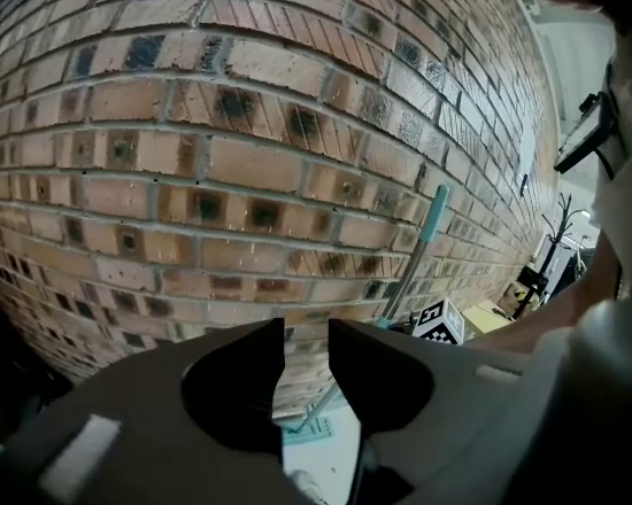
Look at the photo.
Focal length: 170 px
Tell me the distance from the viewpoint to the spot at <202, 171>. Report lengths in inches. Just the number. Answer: 6.3
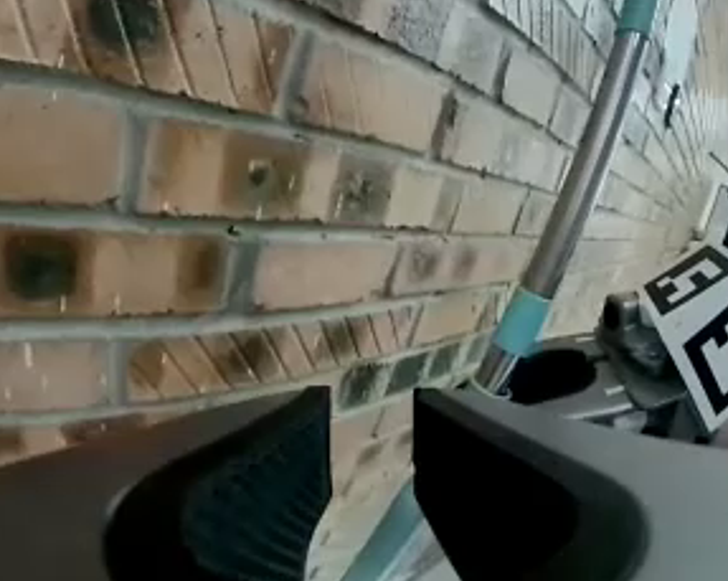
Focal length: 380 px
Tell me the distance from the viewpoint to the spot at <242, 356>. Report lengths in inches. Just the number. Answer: 10.0
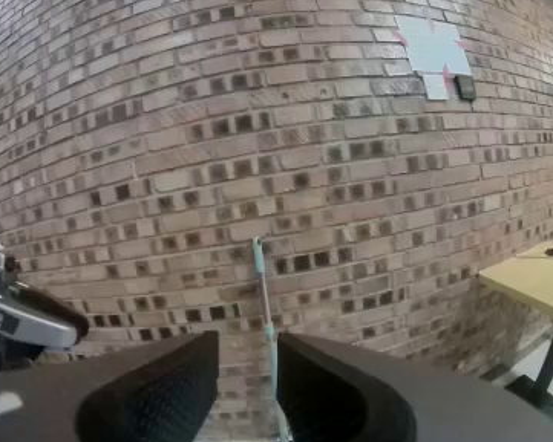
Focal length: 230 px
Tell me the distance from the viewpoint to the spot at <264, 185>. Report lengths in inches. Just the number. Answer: 25.5
